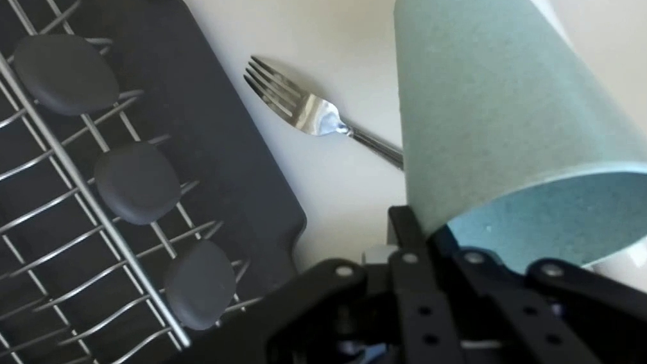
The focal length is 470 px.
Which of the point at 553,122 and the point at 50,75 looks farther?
the point at 50,75

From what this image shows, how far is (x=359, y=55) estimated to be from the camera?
0.30m

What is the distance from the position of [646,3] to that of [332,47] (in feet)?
0.57

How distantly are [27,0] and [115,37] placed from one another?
0.05 m

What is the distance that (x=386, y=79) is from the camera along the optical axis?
0.979 feet

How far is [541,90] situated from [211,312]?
0.18 m

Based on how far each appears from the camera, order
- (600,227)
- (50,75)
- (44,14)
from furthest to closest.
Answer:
(44,14) → (50,75) → (600,227)

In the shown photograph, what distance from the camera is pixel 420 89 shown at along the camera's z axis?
164mm

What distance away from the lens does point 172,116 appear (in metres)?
0.32

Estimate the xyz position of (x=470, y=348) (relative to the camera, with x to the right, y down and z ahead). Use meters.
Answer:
(0.030, 0.034, 0.095)

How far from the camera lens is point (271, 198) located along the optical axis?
33.2cm

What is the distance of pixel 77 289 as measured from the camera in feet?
1.14

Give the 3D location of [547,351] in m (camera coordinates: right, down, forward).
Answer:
(0.040, 0.031, 0.084)

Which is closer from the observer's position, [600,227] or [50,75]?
[600,227]

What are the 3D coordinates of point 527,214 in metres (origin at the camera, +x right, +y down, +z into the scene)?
(0.081, 0.013, 0.185)

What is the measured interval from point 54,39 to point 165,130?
0.340ft

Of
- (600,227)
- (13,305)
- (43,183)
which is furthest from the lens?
(13,305)

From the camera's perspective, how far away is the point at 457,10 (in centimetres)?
17.2

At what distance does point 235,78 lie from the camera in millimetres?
324

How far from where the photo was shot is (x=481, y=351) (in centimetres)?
9.4

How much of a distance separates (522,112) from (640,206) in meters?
0.06

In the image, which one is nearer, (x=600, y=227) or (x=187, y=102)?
(x=600, y=227)

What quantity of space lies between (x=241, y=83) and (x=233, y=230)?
102 millimetres
